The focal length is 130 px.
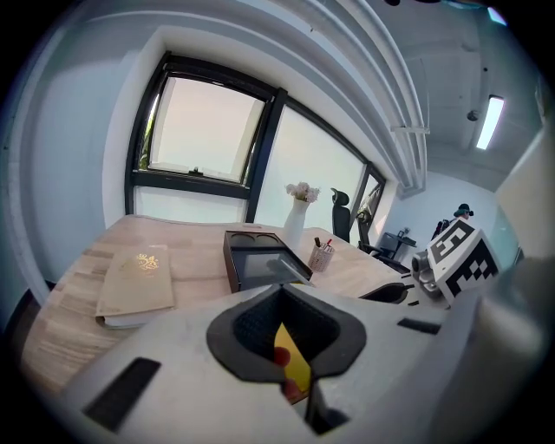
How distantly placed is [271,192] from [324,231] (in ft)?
1.93

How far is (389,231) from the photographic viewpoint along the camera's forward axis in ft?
8.52

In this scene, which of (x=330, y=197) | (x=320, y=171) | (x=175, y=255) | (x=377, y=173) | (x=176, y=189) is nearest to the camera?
(x=175, y=255)

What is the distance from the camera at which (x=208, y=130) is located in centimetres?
84.4

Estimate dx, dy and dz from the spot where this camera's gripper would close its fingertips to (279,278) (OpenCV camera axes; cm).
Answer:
(-0.6, 9.2, 20.3)

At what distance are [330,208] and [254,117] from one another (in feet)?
4.55

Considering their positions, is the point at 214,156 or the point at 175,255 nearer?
the point at 175,255

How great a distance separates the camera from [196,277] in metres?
0.30

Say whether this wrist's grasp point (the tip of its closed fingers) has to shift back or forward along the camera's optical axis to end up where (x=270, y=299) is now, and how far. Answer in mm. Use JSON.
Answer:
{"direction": "back", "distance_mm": 24}

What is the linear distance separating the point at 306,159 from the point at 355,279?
3.827 ft

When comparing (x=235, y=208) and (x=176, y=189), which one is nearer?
(x=176, y=189)

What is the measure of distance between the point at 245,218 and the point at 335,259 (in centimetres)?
73.9

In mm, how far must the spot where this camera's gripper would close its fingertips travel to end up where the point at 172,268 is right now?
368

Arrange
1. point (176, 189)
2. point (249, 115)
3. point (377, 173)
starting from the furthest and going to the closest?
point (377, 173) → point (249, 115) → point (176, 189)

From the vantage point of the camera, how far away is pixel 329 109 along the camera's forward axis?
914 millimetres

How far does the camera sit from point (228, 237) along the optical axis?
41.2 centimetres

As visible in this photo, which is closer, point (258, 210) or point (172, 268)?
point (172, 268)

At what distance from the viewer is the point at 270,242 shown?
1.512ft

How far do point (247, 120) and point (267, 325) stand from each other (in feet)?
4.21

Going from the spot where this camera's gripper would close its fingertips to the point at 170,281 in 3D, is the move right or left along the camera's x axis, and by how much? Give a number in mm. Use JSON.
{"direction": "left", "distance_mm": 235}

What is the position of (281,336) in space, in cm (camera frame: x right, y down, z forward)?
(0.5, 23.4, 21.4)

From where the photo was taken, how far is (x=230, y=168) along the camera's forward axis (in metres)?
1.07

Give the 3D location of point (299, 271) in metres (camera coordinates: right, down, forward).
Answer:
(0.059, 0.146, 0.359)

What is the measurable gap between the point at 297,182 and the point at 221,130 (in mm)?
846

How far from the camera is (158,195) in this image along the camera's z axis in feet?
2.36

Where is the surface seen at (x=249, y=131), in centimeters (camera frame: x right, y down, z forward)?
(-25.3, -76.9, 97.7)

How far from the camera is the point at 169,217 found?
81.5 cm
